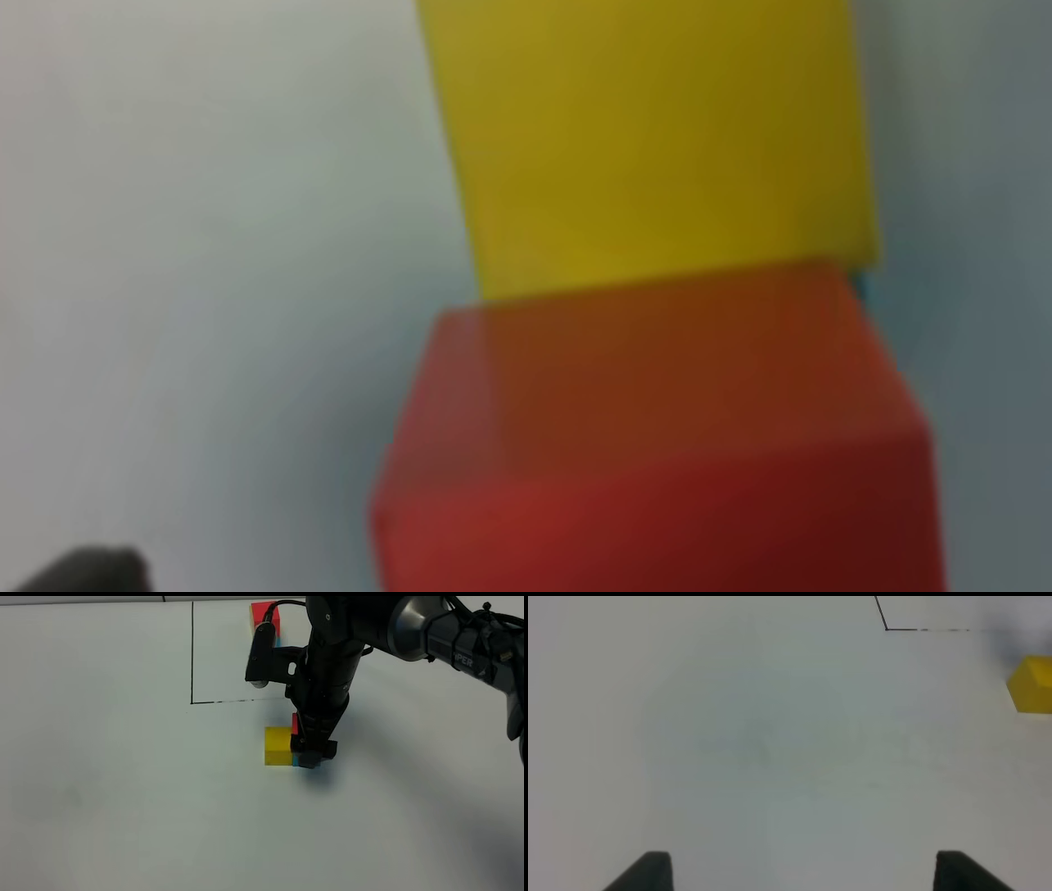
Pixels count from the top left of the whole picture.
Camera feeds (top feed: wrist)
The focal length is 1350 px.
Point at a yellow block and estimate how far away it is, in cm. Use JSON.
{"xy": [644, 72], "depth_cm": 13.2}
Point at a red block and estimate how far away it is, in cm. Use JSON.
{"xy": [666, 534], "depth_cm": 10.0}
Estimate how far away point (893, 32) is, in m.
0.17
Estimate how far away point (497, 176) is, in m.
0.14
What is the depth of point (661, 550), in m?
0.10
